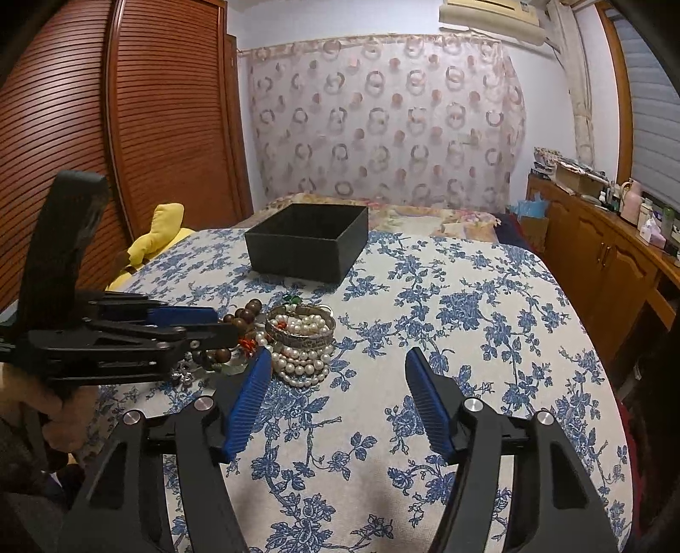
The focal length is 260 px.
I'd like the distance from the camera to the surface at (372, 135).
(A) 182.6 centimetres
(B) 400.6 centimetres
A

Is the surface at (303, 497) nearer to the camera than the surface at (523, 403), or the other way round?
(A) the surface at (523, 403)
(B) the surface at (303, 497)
B

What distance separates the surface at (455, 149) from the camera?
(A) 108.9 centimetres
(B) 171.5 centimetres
B

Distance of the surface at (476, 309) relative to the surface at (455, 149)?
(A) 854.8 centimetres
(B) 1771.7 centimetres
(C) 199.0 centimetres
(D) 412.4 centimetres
C

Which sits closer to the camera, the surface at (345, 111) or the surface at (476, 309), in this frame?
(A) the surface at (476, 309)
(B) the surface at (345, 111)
A

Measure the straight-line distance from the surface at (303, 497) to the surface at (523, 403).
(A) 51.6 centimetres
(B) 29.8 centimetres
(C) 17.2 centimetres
C

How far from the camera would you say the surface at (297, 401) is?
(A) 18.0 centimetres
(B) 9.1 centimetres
A

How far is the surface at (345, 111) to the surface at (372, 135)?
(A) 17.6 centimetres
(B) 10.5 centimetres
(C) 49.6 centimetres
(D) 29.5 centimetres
D

